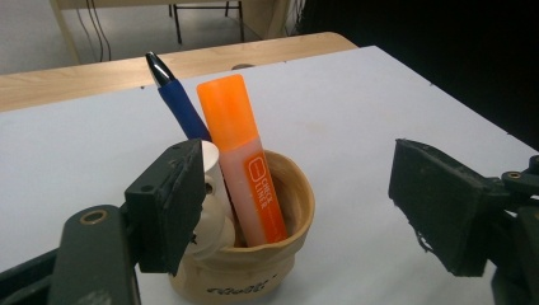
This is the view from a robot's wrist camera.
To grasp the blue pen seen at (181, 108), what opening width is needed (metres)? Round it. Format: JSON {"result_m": 0.01}
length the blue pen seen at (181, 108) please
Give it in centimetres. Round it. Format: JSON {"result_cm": 5}
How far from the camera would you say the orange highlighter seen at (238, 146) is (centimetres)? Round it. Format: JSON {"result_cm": 14}
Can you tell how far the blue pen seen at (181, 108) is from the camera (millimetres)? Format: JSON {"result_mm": 137}
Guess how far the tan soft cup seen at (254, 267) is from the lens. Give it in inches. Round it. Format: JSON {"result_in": 5}
